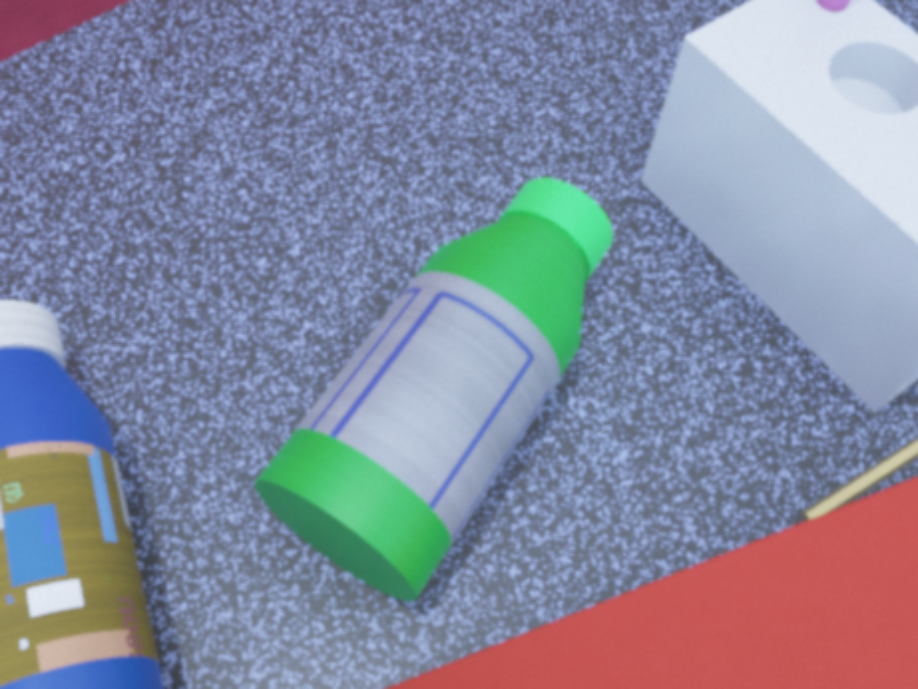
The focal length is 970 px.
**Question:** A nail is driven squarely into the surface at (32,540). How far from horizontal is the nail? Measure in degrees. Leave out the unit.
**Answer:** 72

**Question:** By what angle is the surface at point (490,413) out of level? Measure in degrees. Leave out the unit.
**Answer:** 46

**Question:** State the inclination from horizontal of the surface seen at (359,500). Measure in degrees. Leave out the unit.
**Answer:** 12

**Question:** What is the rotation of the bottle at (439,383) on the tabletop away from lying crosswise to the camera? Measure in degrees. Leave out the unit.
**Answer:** 58

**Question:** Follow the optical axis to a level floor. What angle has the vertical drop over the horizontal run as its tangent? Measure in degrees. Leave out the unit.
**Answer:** 62

